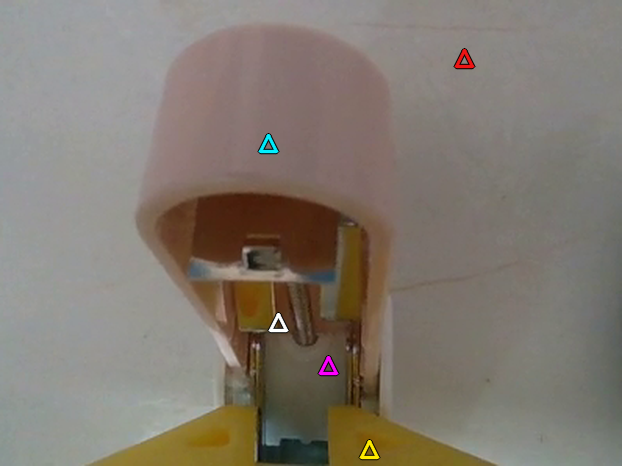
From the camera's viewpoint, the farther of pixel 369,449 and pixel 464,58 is pixel 464,58.
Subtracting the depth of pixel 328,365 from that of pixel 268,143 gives -4.3 centimeters.
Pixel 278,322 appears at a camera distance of 8.7 centimeters.
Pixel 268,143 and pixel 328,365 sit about 5.2 centimeters from each other.
